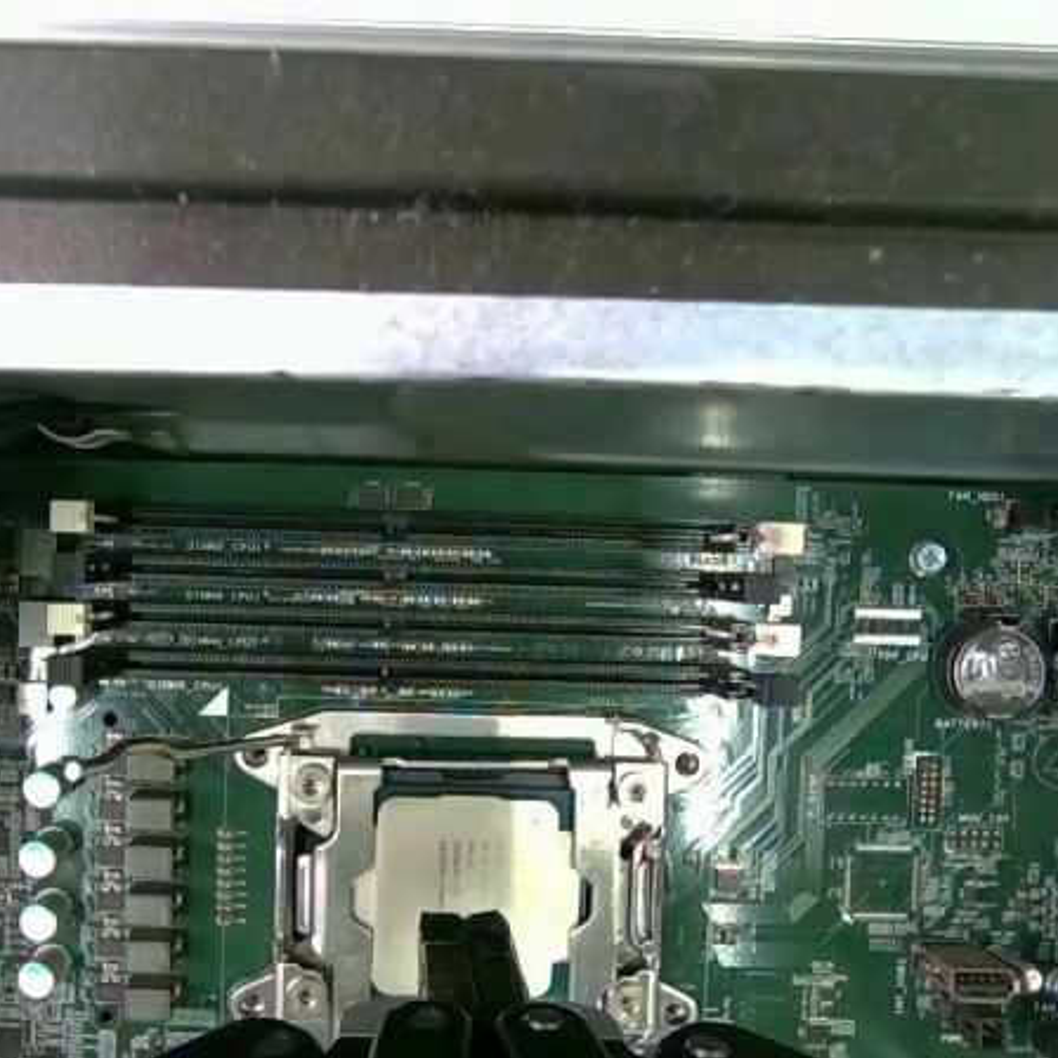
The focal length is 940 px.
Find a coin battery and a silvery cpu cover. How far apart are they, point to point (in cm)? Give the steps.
Coin battery: at (995, 667), depth ≈ 20.0 cm
Silvery cpu cover: at (324, 870), depth ≈ 19.7 cm
Difference in the image plane ≈ 15.0 cm
Depth difference = 20.0 - 19.7 = 0.3 cm
Distance = √(difference in the image plane² + depth difference²) = √(15.0² + 0.3²) = 15.0 cm
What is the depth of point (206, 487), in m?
0.202
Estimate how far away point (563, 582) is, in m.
0.202
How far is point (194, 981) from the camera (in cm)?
20.5
